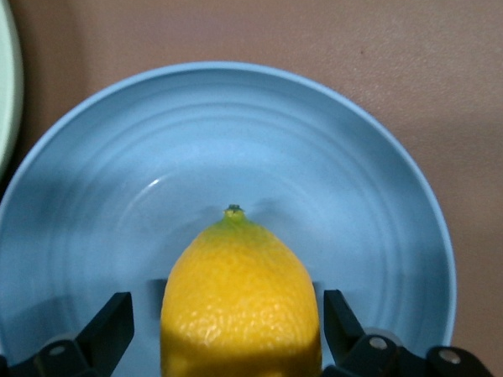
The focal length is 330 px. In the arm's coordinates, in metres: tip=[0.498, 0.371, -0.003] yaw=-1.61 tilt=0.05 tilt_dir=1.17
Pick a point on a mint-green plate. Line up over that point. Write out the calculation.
Mint-green plate: at (1, 70)
Going straight down, the gripper lands at: (229, 295)
Gap right in the image ≈ -0.090 m
Gap up in the image ≈ 0.108 m
Image right, in the arm's axes = (cos(yaw), sin(yaw)) = (cos(-1.61), sin(-1.61)) = (-0.039, -0.999)
Image up, in the arm's axes = (-sin(yaw), cos(yaw)) = (0.999, -0.039)
Move = gap right × image right + gap up × image up = -0.090 × (-0.039, -0.999) + 0.108 × (0.999, -0.039) = (0.111, 0.086) m
Target = tip + move = (0.498, 0.371) + (0.111, 0.086) = (0.609, 0.457) m
Distance to move = √(0.111² + 0.086²) = 0.140 m
Lined up before the move (within 0.02 m)? 0.140 ≥ 0.02, so no
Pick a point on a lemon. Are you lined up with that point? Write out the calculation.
Lemon: at (240, 309)
Going straight down, the gripper lands at: (229, 295)
Gap right in the image ≈ 0.011 m
Gap up in the image ≈ 0.025 m, after correcting for the viewing angle (in raw pixels, the point is below the landing spot)
Image right, in the arm's axes = (cos(yaw), sin(yaw)) = (cos(-1.61), sin(-1.61)) = (-0.039, -0.999)
Image up, in the arm's axes = (-sin(yaw), cos(yaw)) = (0.999, -0.039)
Move = gap right × image right + gap up × image up = 0.011 × (-0.039, -0.999) + 0.025 × (0.999, -0.039) = (0.025, -0.012) m
Target = tip + move = (0.498, 0.371) + (0.025, -0.012) = (0.523, 0.359) m
Distance to move = √(0.025² + (-0.012)²) = 0.028 m
Lined up (within 0.02 m)? 0.028 ≥ 0.02, so no
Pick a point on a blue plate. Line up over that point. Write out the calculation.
Blue plate: at (144, 163)
Going straight down, the gripper lands at: (229, 295)
Gap right in the image ≈ -0.036 m
Gap up in the image ≈ 0.068 m
Image right, in the arm's axes = (cos(yaw), sin(yaw)) = (cos(-1.61), sin(-1.61)) = (-0.039, -0.999)
Image up, in the arm's axes = (-sin(yaw), cos(yaw)) = (0.999, -0.039)
Move = gap right × image right + gap up × image up = -0.036 × (-0.039, -0.999) + 0.068 × (0.999, -0.039) = (0.069, 0.033) m
Target = tip + move = (0.498, 0.371) + (0.069, 0.033) = (0.567, 0.404) m
Distance to move = √(0.069² + 0.033²) = 0.076 m
Lined up before the move (within 0.02 m)? 0.076 ≥ 0.02, so no
